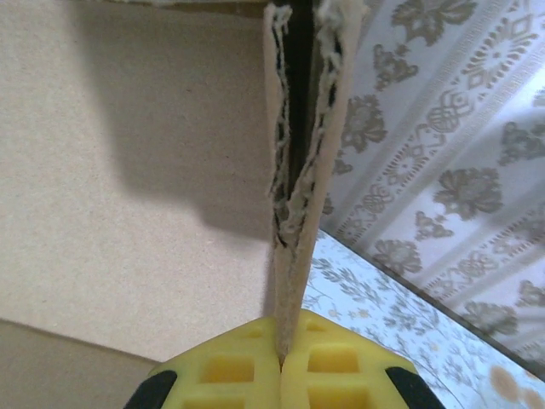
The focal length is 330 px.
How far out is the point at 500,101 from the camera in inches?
11.55

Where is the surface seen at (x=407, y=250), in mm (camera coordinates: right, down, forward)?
(175, 61, 439)

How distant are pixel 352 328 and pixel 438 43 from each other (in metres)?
0.312

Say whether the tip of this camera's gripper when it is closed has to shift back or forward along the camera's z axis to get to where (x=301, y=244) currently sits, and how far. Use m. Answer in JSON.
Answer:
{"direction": "back", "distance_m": 0.038}

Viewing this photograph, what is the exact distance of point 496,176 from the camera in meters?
0.332

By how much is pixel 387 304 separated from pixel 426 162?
0.189 metres

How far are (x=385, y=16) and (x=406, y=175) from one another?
16.7 cm

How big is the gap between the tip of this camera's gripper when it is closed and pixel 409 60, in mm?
305

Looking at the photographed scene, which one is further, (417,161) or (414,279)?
(414,279)

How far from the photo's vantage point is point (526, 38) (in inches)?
10.27

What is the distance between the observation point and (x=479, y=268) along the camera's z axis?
0.399 meters

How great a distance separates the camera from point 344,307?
0.408 m

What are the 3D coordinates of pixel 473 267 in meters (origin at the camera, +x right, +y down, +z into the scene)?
(0.242, 0.078, 0.403)

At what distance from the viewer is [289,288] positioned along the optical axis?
59 millimetres

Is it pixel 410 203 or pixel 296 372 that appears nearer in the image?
pixel 296 372

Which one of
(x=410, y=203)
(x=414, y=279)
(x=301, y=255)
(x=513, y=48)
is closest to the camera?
(x=301, y=255)

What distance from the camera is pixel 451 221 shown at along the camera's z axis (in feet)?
1.258

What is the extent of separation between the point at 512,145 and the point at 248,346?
339 mm

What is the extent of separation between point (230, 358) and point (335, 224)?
41.7cm

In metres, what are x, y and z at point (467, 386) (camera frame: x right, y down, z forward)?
(0.229, 0.216, 0.390)

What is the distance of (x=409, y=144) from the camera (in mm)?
358

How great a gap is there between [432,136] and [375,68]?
9.1 centimetres

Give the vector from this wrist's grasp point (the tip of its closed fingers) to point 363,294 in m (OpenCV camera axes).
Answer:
(0.112, 0.080, 0.334)

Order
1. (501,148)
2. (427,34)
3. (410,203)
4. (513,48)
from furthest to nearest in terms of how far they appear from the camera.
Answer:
(410,203), (501,148), (427,34), (513,48)

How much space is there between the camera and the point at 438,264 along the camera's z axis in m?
0.426

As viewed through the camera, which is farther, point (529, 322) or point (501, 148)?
point (529, 322)

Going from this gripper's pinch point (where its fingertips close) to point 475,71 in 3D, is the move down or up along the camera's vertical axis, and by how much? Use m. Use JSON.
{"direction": "up", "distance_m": 0.153}
